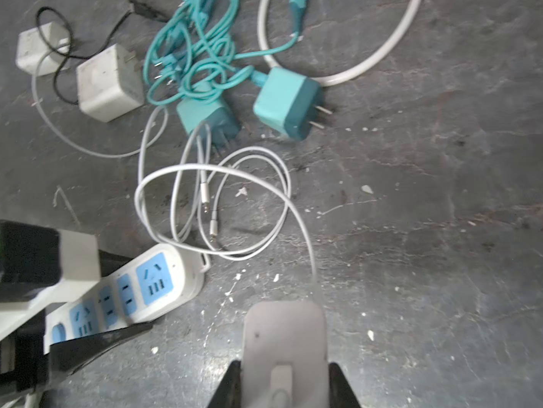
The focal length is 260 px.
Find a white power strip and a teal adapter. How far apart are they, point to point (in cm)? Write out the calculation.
White power strip: pixel (158, 281), depth ≈ 22.3 cm
Teal adapter: pixel (291, 94), depth ≈ 20.3 cm
Offset in the image plane ≈ 18.2 cm
Depth offset = 22.3 - 20.3 = 2.0 cm
Straight-line distance = √(offset in the image plane² + depth offset²) = √(18.2² + 2.0²) = 18.3 cm
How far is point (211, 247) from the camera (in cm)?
24.4
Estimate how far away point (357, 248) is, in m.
0.204
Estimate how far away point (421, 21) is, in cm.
20.4
